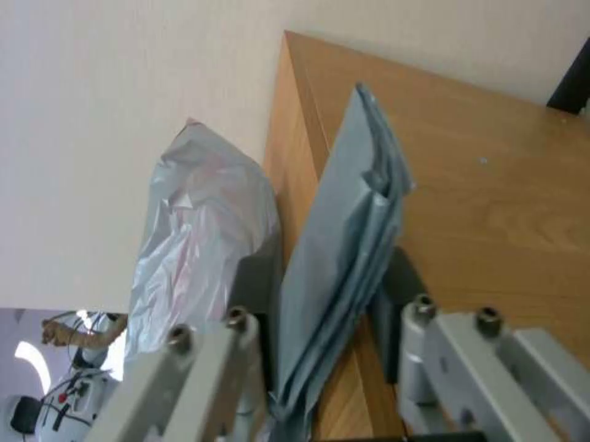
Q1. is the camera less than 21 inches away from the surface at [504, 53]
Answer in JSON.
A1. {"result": true}

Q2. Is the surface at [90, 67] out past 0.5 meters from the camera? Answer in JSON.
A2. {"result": false}

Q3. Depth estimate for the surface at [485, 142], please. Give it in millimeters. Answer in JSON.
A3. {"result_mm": 275}

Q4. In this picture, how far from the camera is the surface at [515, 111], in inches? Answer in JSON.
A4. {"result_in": 14.0}

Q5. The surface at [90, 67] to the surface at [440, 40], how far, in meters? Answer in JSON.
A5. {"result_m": 0.421}

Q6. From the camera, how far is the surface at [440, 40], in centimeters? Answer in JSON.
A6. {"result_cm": 37.8}

